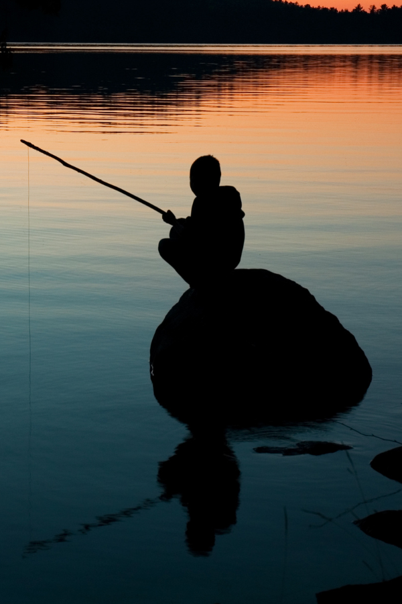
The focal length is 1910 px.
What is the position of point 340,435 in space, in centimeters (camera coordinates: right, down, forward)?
(94, 90, 1290)

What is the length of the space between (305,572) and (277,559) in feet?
0.95

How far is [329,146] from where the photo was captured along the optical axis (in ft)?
149

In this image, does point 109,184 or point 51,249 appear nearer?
point 109,184

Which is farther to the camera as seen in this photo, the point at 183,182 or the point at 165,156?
the point at 165,156

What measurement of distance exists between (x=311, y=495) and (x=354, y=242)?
14.2 meters

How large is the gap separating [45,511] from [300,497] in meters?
1.46

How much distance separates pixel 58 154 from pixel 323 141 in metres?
9.49

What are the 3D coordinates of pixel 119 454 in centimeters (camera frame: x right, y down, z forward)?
(-52, 97, 1223)

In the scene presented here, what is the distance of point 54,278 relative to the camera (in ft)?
69.8

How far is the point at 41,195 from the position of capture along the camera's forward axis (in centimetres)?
3237

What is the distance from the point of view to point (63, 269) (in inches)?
869

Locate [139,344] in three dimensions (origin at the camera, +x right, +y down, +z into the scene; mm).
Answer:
(-544, 373, 16781)

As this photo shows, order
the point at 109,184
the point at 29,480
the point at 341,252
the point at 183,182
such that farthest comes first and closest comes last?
the point at 183,182
the point at 341,252
the point at 109,184
the point at 29,480

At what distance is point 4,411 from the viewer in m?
13.7

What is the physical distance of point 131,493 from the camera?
11.0 m

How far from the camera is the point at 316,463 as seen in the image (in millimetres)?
11836

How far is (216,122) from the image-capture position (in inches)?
2270

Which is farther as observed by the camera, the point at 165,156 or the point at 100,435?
the point at 165,156

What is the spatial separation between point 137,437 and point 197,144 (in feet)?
107

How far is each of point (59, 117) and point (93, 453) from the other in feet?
159

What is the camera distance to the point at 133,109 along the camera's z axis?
6631cm

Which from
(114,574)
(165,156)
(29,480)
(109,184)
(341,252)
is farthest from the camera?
(165,156)
